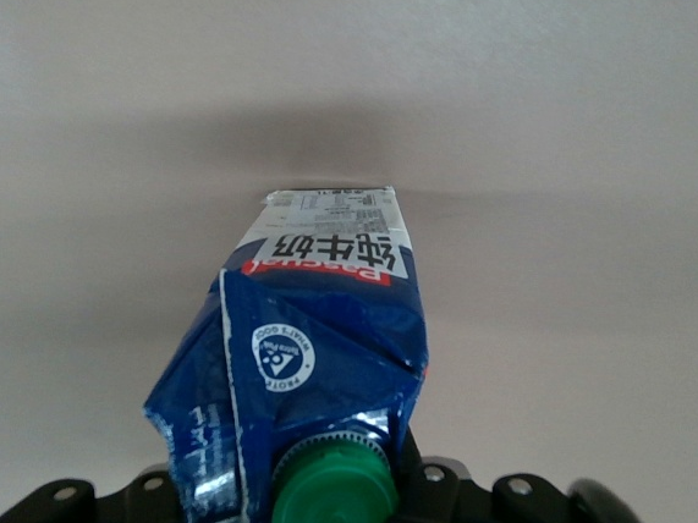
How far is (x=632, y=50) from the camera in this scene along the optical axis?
0.800 feet

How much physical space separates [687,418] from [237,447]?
344mm

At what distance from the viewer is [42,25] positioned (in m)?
0.253

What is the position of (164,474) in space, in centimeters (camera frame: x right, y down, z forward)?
(-4.5, 5.2, 11.5)

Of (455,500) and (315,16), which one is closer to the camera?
(455,500)

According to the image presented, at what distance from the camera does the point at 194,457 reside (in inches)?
4.18

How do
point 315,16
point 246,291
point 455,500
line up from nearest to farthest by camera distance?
1. point 455,500
2. point 246,291
3. point 315,16

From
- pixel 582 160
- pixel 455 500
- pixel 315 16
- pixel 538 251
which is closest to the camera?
pixel 455 500

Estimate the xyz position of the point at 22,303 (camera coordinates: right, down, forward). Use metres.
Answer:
(-0.222, 0.029, 0.317)

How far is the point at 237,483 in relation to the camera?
4.27 inches

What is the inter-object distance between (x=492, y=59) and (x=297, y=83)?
0.104 m

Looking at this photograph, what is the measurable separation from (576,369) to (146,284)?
0.951 feet

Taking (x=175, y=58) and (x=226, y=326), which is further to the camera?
(x=175, y=58)

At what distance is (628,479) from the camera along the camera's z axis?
0.347m

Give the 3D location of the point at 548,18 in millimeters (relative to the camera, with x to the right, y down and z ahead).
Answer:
(102, -124, 240)

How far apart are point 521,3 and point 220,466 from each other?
250 mm

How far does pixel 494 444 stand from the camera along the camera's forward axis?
13.41 inches

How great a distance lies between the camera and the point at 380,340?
0.417 ft

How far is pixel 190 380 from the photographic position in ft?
0.373

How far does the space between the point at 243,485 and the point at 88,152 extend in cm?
24.3

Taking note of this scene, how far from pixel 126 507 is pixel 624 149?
0.282 m

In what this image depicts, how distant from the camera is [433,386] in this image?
1.066 feet

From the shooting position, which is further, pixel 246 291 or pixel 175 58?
pixel 175 58
